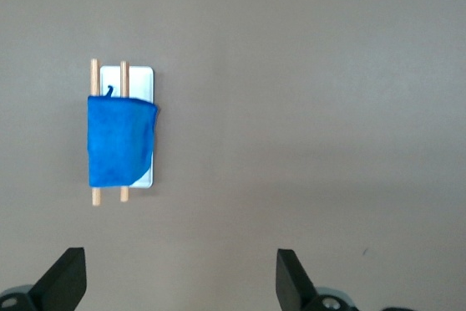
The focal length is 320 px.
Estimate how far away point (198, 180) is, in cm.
66.5
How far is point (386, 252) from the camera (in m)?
0.666
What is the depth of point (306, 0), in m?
0.615
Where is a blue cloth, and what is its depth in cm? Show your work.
Location: (121, 124)
Opposite edges: (122, 98), (122, 186)
Span in pixels = 186 - 98 = 88 px
Actual span ≈ 15.0 cm
Depth = focal length · actual span / span in pixels = 320 · 15.0 / 88 = 54.5 cm
